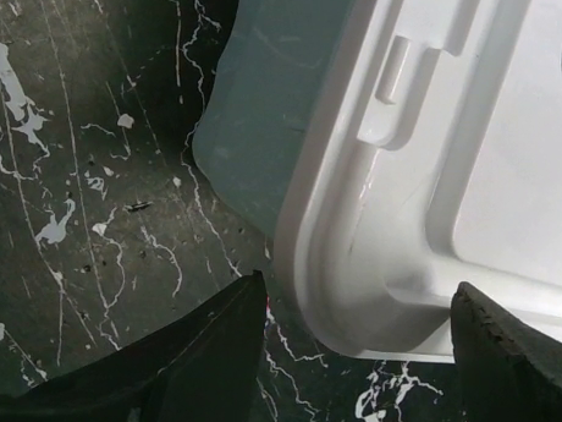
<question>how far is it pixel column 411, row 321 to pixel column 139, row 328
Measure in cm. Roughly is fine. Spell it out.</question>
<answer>Seventeen centimetres.</answer>
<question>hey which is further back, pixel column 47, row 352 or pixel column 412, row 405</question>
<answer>Pixel column 412, row 405.</answer>
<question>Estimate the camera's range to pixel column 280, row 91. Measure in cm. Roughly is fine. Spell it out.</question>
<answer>Sixteen centimetres.</answer>
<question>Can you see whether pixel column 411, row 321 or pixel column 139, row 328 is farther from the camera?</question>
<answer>Pixel column 139, row 328.</answer>
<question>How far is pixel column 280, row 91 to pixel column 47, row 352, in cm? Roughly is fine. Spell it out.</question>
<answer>Seventeen centimetres.</answer>
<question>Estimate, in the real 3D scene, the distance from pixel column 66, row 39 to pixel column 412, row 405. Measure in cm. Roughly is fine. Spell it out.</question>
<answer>Thirty-three centimetres.</answer>
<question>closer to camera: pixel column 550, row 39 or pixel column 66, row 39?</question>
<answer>Pixel column 550, row 39.</answer>
